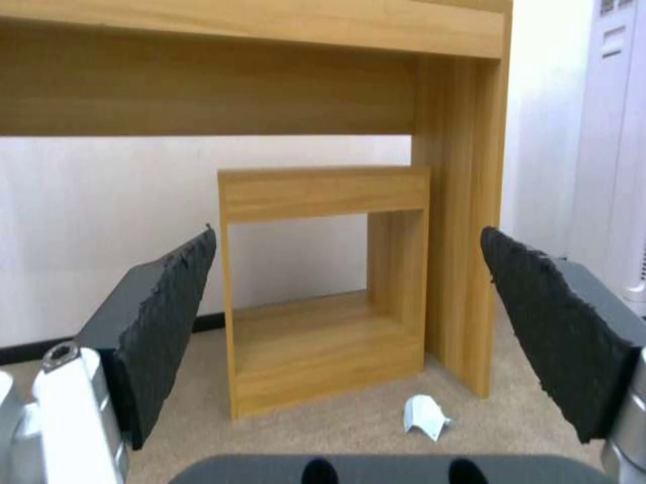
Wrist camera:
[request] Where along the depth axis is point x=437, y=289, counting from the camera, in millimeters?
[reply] I'd say 984 mm.
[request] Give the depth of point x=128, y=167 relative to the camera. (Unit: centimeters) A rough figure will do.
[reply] 107 cm, roughly.
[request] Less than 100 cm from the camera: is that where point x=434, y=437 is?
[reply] yes
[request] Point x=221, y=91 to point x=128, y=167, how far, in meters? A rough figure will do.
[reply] Roughly 0.43 m.
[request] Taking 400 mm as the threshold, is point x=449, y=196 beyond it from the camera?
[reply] yes
